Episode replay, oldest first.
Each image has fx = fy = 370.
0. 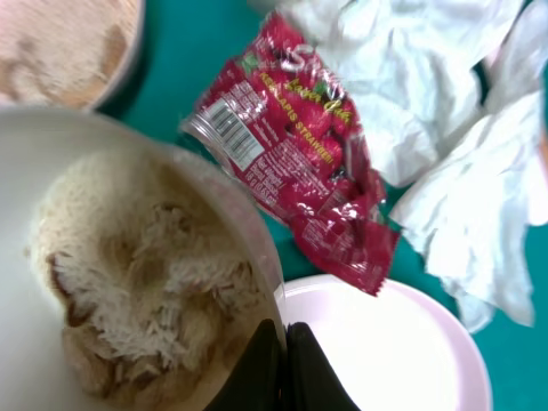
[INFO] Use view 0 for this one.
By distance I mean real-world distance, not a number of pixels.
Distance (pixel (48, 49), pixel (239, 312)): 150 millimetres.
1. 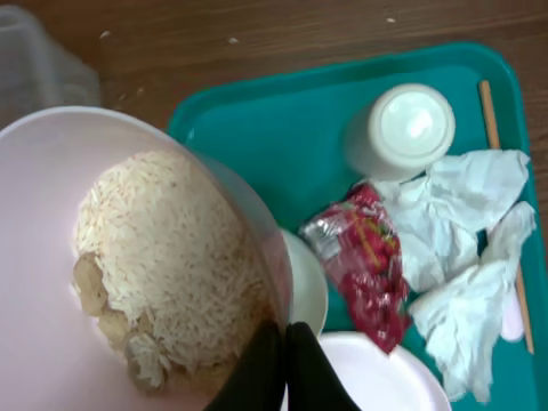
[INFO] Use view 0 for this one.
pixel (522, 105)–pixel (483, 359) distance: 159 millimetres.
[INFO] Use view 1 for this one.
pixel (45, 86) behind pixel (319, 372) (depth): 183 millimetres.
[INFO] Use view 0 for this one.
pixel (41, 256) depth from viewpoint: 133 millimetres.
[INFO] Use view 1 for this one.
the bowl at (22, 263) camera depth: 143 millimetres.
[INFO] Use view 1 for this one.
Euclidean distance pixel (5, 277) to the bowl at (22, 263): 7 millimetres.
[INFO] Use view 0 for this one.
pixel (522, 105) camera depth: 167 millimetres.
